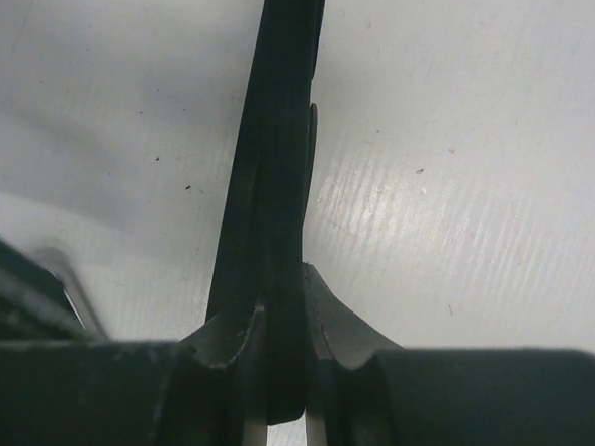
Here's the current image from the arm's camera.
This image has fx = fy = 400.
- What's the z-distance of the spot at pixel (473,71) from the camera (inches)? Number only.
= 6.8
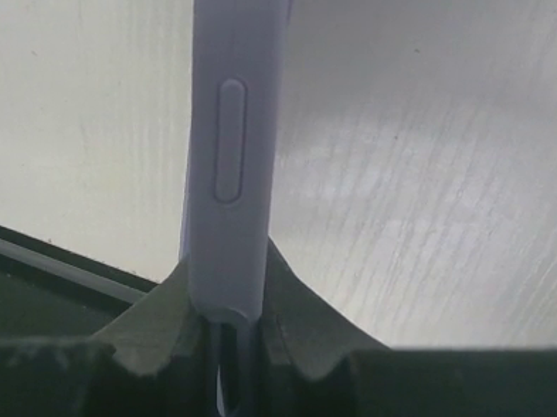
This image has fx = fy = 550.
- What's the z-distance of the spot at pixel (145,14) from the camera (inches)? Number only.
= 6.4
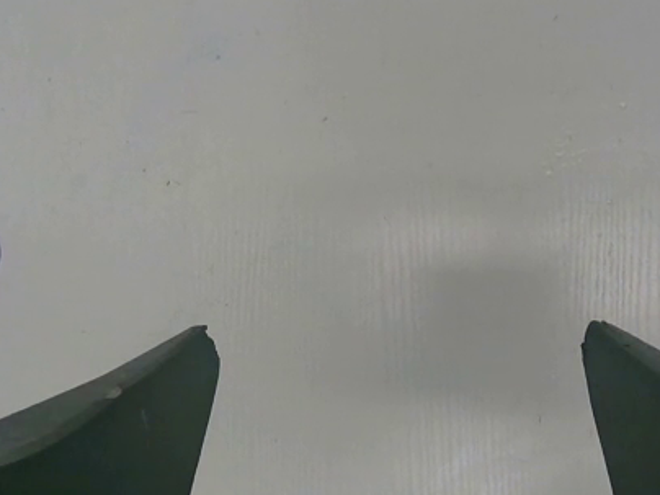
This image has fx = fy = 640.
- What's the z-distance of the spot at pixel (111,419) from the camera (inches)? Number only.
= 3.9
